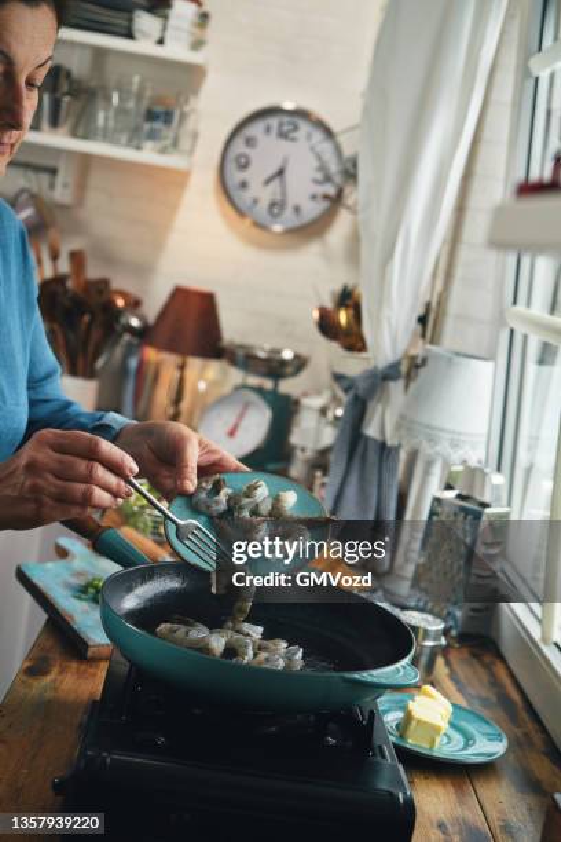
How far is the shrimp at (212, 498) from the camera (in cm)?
136.0
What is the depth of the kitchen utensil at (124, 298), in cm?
316.0
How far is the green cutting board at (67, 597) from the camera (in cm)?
161.6
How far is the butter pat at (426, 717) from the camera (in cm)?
130.8
